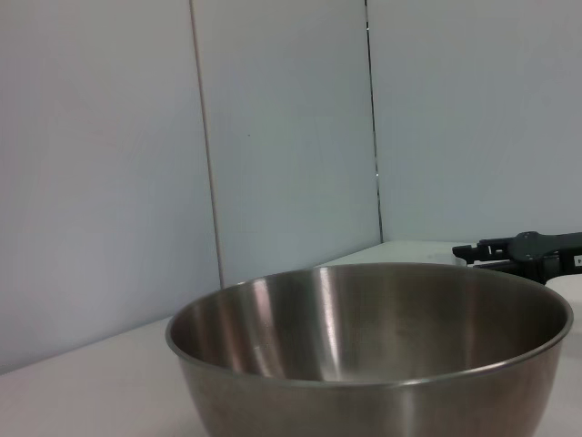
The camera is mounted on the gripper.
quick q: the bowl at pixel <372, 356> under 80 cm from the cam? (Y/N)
Y.

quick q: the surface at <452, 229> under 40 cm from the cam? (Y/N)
N.

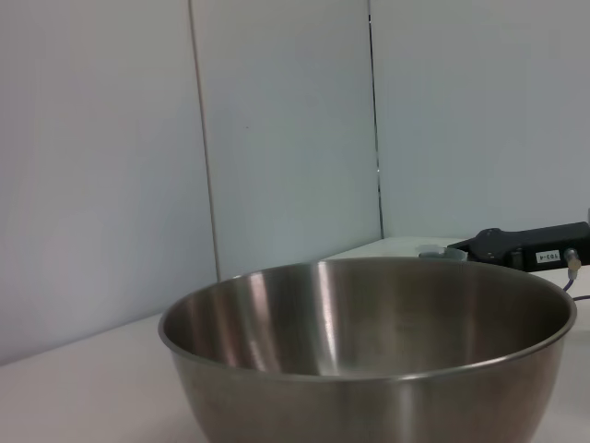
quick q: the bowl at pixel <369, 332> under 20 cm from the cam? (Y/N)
N.

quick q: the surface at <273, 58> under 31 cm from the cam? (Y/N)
N.

